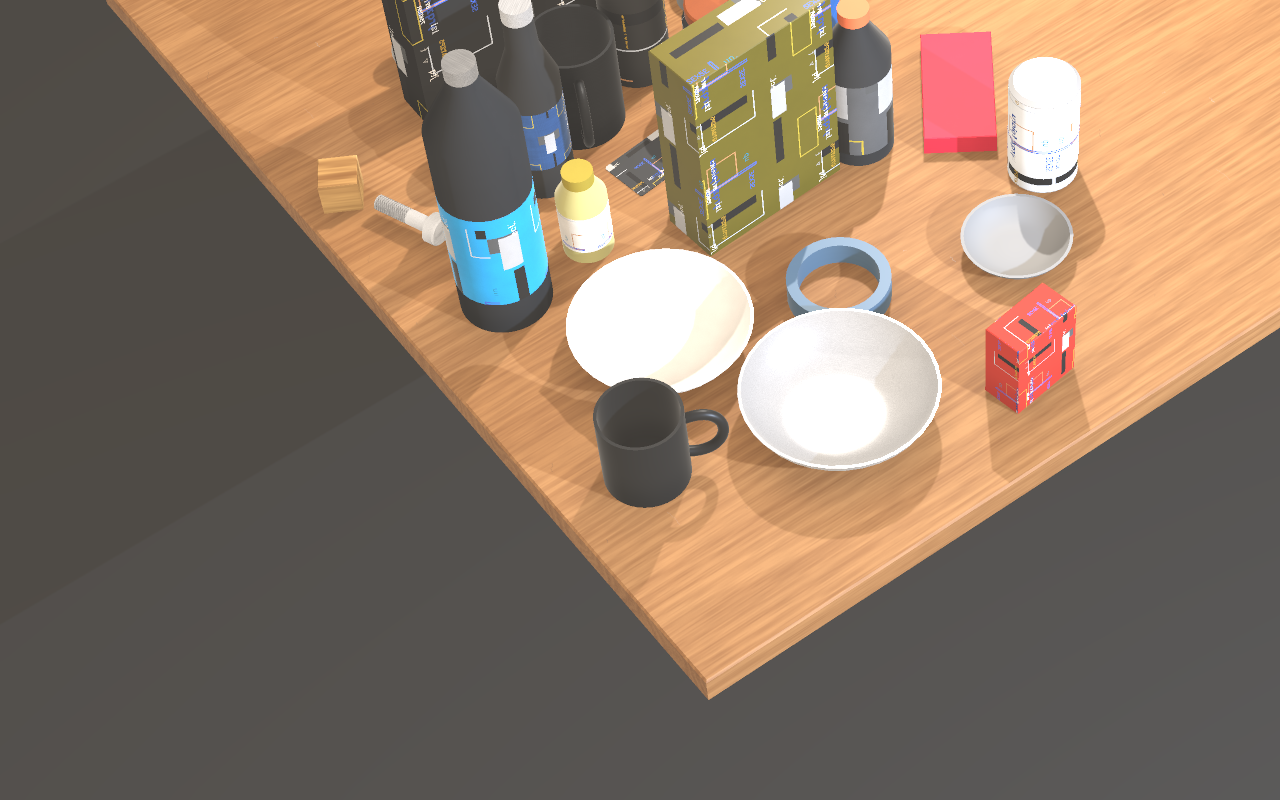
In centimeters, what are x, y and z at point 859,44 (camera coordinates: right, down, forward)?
(20.2, -32.7, 257.6)

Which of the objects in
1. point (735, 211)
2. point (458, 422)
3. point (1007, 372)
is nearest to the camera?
point (1007, 372)

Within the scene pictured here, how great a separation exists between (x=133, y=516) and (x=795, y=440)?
111.5 centimetres

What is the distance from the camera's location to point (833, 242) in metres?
2.596

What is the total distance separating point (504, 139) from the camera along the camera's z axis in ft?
7.936

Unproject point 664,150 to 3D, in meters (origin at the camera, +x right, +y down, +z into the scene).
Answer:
(0.023, -0.230, 2.579)

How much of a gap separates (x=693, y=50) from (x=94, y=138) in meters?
1.447

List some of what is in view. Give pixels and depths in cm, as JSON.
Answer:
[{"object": "can", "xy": [1043, 124], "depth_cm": 256.2}]

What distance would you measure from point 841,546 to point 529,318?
385mm

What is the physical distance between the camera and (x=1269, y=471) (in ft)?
10.491

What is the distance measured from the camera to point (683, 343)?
2565mm

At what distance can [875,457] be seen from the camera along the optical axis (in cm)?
245.1

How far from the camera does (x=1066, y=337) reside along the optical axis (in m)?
2.464

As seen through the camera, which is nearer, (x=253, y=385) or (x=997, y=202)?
(x=997, y=202)

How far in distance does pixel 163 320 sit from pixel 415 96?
2.803 ft

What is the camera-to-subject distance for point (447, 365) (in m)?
2.580

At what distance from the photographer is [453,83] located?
238.2 centimetres

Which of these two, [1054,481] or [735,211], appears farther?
[1054,481]
